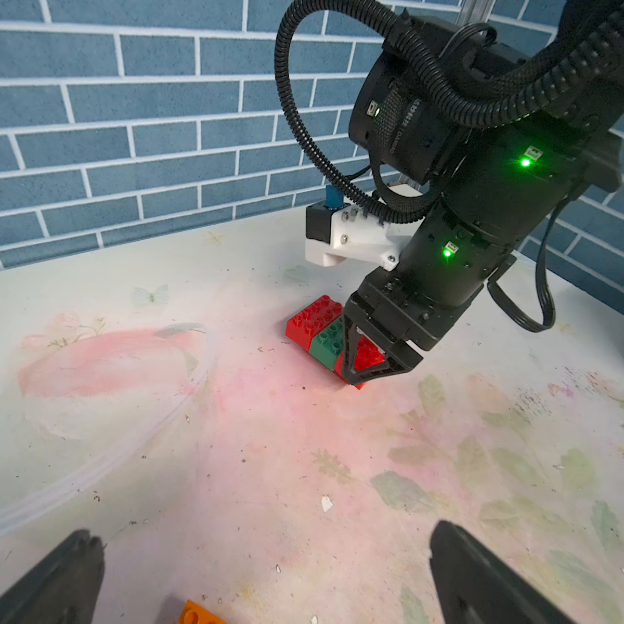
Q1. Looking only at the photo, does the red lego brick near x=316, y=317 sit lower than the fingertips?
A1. no

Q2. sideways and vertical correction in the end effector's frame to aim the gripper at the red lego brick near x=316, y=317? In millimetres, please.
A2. right 53 millimetres, then down 61 millimetres

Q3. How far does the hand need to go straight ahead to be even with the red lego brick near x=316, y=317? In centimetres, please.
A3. approximately 26.6 centimetres

